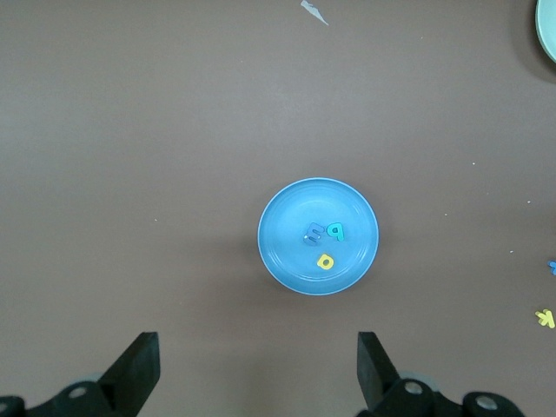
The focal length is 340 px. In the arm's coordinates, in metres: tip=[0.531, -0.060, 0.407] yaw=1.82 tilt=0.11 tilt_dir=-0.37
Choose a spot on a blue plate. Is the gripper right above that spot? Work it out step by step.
Blue plate: at (317, 225)
Spot straight below the gripper: (289, 207)
Gap right in the image: about 0.046 m
Gap up in the image: about -0.031 m
Image right, in the arm's axes = (cos(yaw), sin(yaw)) = (cos(1.82), sin(1.82)) = (-0.247, 0.969)
Image up, in the arm's axes = (-sin(yaw), cos(yaw)) = (-0.969, -0.247)
Move = gap right * image right + gap up * image up = 0.046 * (-0.247, 0.969) + (-0.031) * (-0.969, -0.247) = (0.019, 0.052) m
Goal = tip + move = (0.531, -0.060) + (0.019, 0.052) = (0.550, -0.008) m
Length of the move = sqrt(0.019^2 + 0.052^2) = 0.055 m
Lined up (within 0.02 m)? 0.055 >= 0.02, so no
